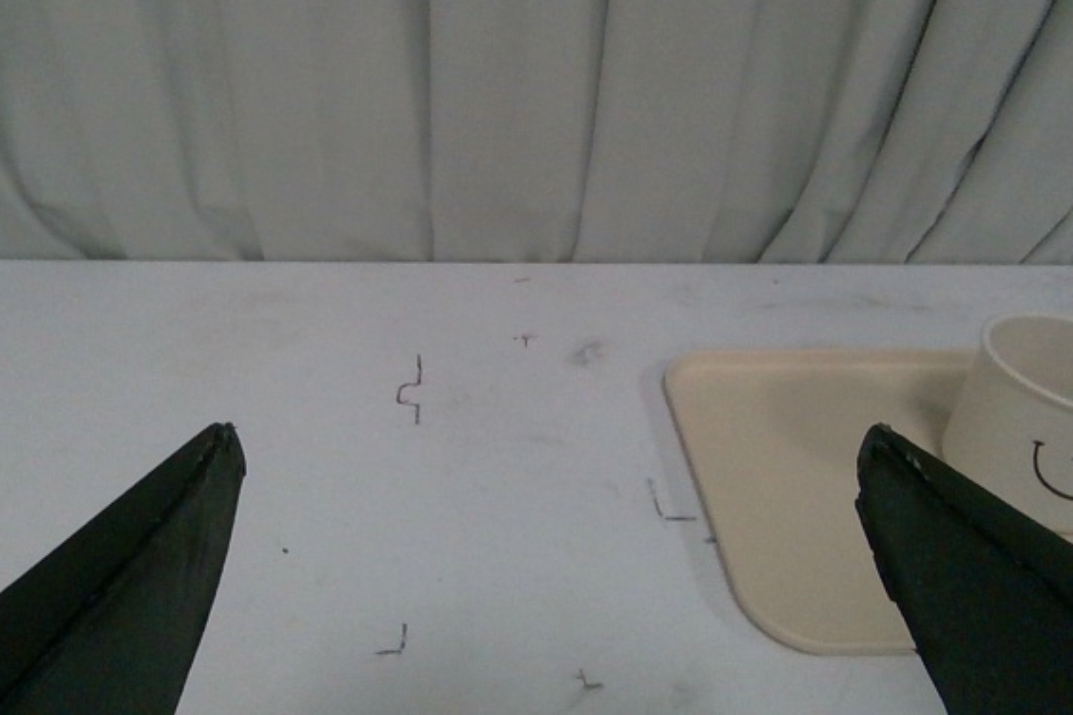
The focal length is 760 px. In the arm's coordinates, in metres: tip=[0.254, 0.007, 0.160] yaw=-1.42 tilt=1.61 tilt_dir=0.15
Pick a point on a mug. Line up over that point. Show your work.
Mug: at (1020, 421)
Spot straight below the gripper: below the picture
Error right in the picture ~ 0.262 m
Error up in the picture ~ 0.206 m
Picture right, in the arm's axes = (cos(yaw), sin(yaw)) = (cos(-1.42), sin(-1.42)) = (0.150, -0.989)
Picture up, in the arm's axes = (-sin(yaw), cos(yaw)) = (0.989, 0.150)
Move = error right * picture right + error up * picture up = 0.262 * (0.150, -0.989) + 0.206 * (0.989, 0.150) = (0.243, -0.228) m
Goal = tip + move = (0.254, 0.007) + (0.243, -0.228) = (0.497, -0.221) m
Distance to move = sqrt(0.243**2 + (-0.228)**2) = 0.333 m
Lined up before moving (within 0.02 m)? 0.333 >= 0.02, so no
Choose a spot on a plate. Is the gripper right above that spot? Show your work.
Plate: at (791, 452)
Spot straight below the gripper: below the picture
Error right in the picture ~ 0.193 m
Error up in the picture ~ 0.270 m
Picture right, in the arm's axes = (cos(yaw), sin(yaw)) = (cos(-1.42), sin(-1.42)) = (0.150, -0.989)
Picture up, in the arm's axes = (-sin(yaw), cos(yaw)) = (0.989, 0.150)
Move = error right * picture right + error up * picture up = 0.193 * (0.150, -0.989) + 0.270 * (0.989, 0.150) = (0.296, -0.150) m
Goal = tip + move = (0.254, 0.007) + (0.296, -0.150) = (0.550, -0.143) m
Distance to move = sqrt(0.296**2 + (-0.150)**2) = 0.332 m
Lined up (within 0.02 m)? 0.332 >= 0.02, so no
